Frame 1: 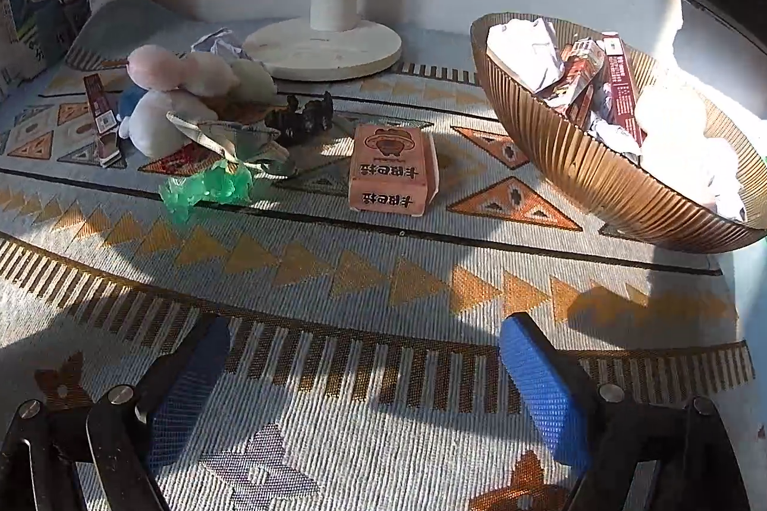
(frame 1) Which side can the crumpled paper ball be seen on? left
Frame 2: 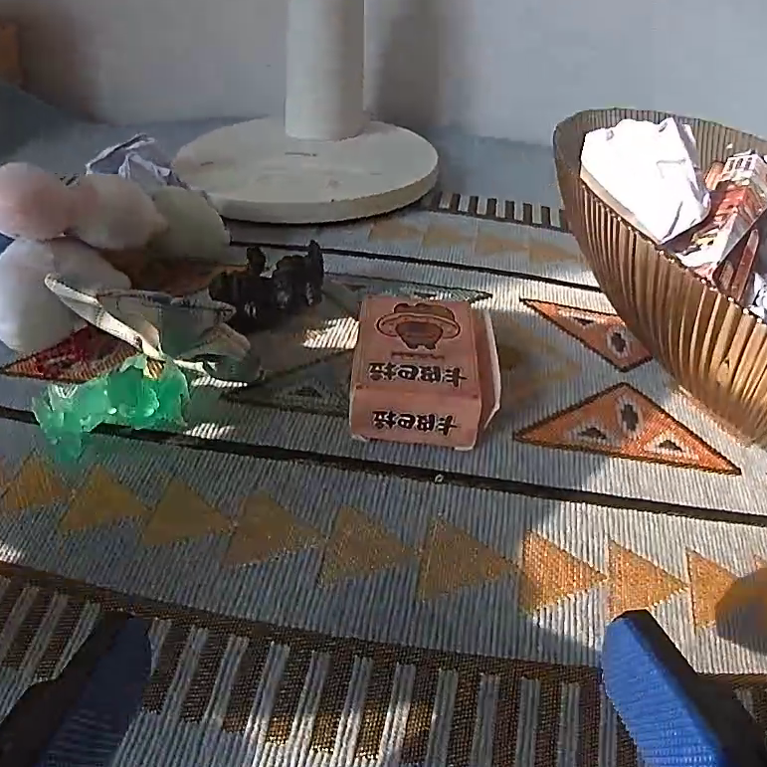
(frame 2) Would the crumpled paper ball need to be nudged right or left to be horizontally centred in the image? right
